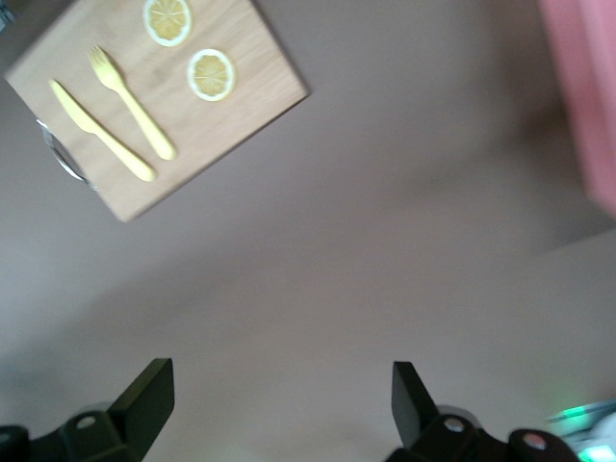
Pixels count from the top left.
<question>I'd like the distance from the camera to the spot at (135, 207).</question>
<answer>approximately 0.540m</answer>
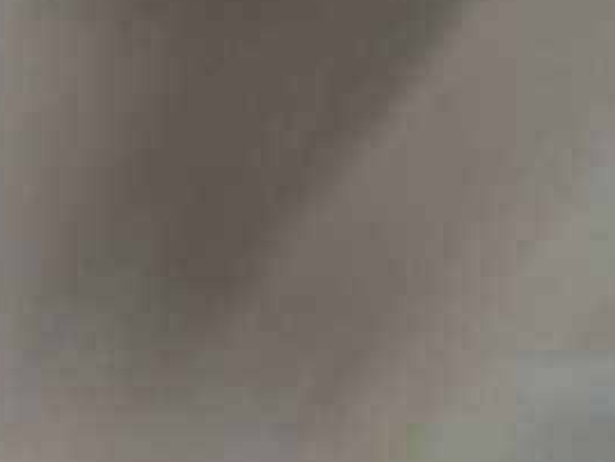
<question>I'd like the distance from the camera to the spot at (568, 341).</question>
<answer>approximately 0.571m</answer>
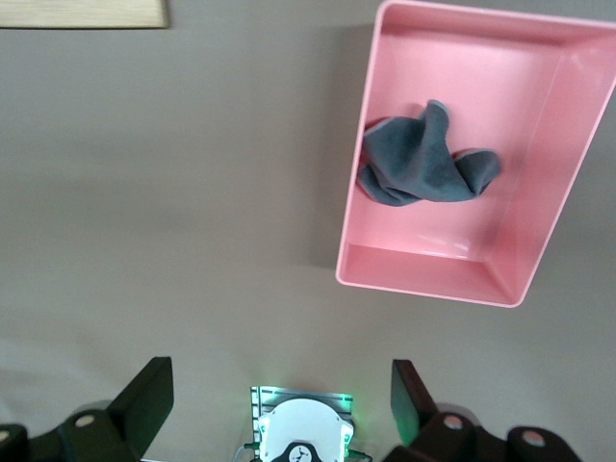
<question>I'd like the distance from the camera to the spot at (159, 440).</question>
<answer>approximately 0.797m</answer>
